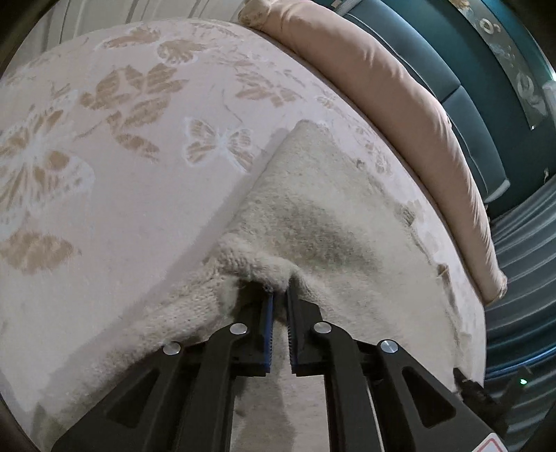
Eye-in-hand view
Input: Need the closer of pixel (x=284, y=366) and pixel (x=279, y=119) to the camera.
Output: Pixel (x=284, y=366).
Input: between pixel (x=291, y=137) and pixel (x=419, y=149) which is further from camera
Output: Pixel (x=419, y=149).
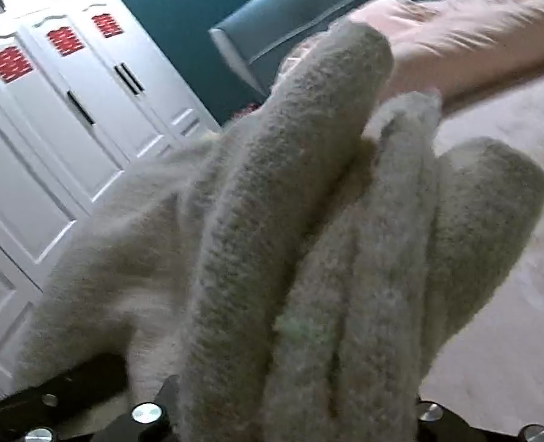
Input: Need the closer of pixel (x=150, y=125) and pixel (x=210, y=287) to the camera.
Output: Pixel (x=210, y=287).
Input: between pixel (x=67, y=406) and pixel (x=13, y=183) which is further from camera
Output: Pixel (x=13, y=183).
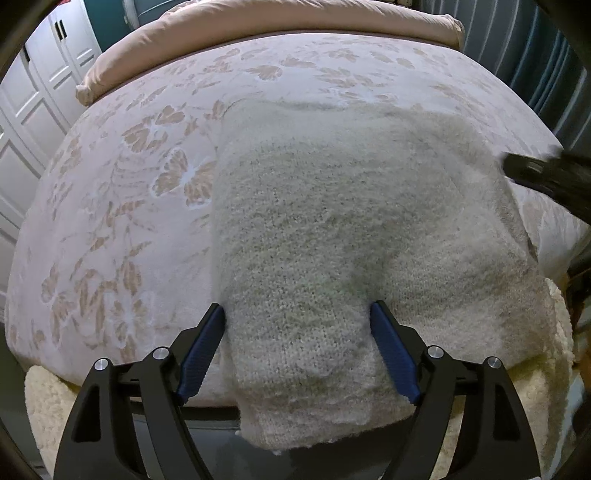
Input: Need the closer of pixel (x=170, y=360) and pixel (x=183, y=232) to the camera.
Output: Pixel (x=170, y=360).
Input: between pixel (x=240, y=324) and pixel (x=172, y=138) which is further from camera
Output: Pixel (x=172, y=138).
